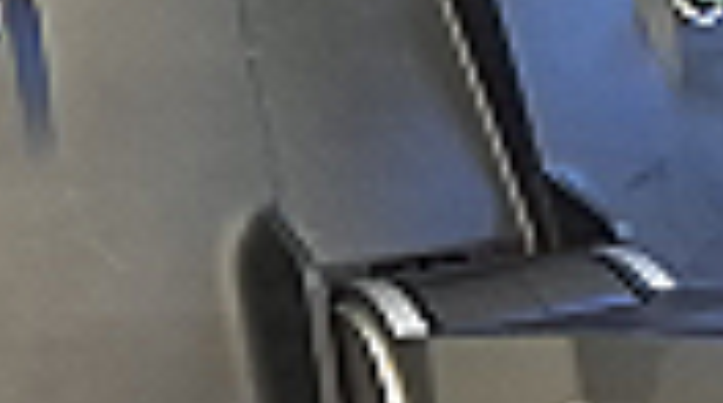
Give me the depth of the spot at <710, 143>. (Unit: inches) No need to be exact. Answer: 24in
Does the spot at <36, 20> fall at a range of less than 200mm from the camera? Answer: No
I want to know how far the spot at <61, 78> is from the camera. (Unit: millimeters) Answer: 417mm
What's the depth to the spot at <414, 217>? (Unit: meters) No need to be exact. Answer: 0.52m
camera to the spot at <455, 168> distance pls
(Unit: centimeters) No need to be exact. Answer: 55cm
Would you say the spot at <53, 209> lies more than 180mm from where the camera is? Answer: Yes
